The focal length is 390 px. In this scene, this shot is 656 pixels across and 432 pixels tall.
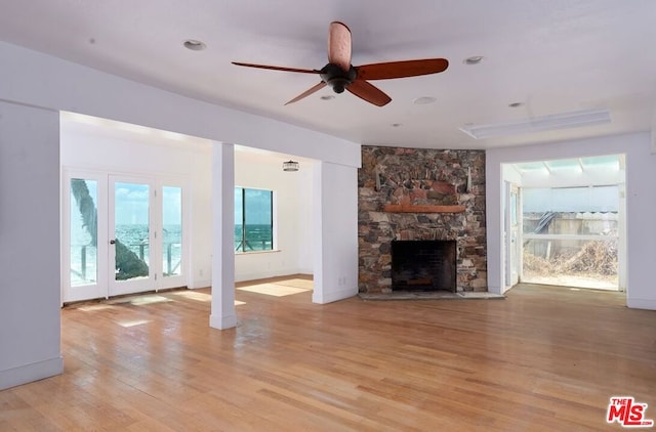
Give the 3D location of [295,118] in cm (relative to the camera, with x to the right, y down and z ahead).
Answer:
(-43, -130, 516)

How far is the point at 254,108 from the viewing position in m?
4.68

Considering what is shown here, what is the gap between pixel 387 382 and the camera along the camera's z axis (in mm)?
3154

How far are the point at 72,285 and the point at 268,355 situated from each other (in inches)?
161

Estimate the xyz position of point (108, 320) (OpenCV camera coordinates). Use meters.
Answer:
(-2.89, 1.38, 5.11)

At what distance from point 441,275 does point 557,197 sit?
3.11 m

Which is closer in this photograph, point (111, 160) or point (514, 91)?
point (514, 91)

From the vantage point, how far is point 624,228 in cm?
723

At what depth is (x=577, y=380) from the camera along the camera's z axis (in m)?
3.18

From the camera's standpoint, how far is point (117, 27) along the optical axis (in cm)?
274

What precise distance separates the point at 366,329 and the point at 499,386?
1900 mm

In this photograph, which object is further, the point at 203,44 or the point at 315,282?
the point at 315,282

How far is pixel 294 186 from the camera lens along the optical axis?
32.0 feet

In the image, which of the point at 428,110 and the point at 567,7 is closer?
the point at 567,7

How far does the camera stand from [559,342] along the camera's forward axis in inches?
165

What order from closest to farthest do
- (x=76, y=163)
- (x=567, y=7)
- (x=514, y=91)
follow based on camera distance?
(x=567, y=7), (x=514, y=91), (x=76, y=163)

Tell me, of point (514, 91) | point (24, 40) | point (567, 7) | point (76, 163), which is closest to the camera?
point (567, 7)

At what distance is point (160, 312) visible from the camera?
5594mm

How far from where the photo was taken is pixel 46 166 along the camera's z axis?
329 centimetres

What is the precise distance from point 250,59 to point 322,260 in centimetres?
362

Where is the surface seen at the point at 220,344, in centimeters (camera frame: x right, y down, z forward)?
(-114, 137, 413)

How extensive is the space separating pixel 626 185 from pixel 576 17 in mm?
4651

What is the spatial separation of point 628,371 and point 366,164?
468 centimetres
